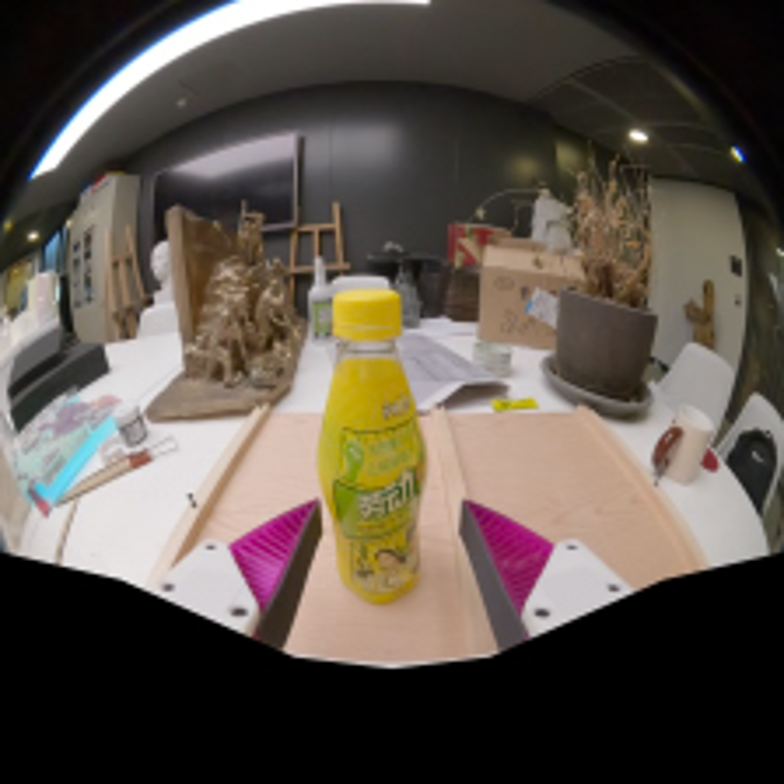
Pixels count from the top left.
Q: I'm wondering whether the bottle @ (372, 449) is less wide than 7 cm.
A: yep
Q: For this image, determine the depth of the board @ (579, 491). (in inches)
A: 12.1 in
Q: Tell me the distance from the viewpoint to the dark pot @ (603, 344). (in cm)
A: 43.4 cm
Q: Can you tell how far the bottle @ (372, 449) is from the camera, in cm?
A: 14.2 cm
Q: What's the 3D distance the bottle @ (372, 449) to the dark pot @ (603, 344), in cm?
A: 48.8 cm
